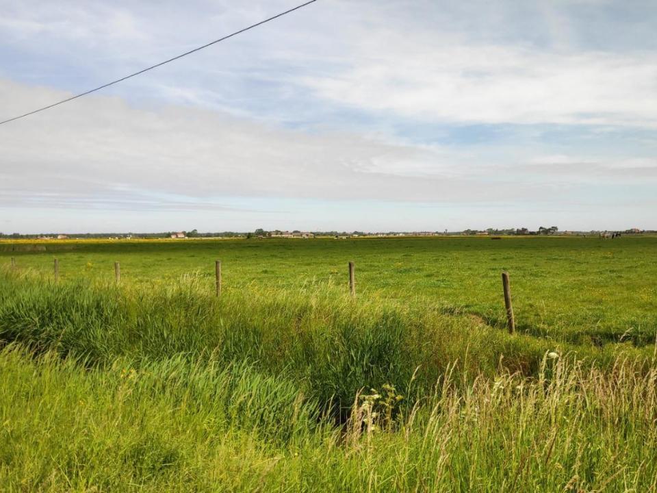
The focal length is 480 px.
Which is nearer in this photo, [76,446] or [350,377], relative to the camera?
[76,446]

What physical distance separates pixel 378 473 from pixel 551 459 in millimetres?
1266

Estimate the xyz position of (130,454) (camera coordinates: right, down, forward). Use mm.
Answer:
(-1526, 1621, 3873)

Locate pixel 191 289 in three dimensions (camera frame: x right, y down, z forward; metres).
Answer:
(-2.96, 0.95, 10.76)

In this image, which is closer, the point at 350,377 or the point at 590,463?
the point at 590,463

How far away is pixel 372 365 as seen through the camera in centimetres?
682

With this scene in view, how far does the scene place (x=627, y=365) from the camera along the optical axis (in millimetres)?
7121

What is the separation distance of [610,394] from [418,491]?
2266 millimetres

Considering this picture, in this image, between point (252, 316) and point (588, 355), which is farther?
point (252, 316)

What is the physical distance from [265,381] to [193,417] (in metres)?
1.47

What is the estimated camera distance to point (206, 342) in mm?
7922

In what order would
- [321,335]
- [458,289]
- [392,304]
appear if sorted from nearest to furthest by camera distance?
[321,335]
[392,304]
[458,289]

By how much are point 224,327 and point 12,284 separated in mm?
8213

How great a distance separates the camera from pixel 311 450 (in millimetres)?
4199

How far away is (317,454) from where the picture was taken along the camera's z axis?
390 centimetres

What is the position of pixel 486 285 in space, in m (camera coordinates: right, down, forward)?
(8.04, 2.02, 23.71)

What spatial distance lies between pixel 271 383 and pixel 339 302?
427cm

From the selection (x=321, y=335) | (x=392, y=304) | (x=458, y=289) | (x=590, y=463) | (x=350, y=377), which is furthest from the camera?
(x=458, y=289)

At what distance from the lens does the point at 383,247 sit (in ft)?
260

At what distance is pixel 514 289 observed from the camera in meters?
22.2

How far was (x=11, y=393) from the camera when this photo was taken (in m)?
5.04

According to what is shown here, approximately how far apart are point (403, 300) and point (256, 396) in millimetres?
9650

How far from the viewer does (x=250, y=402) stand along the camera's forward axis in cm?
536
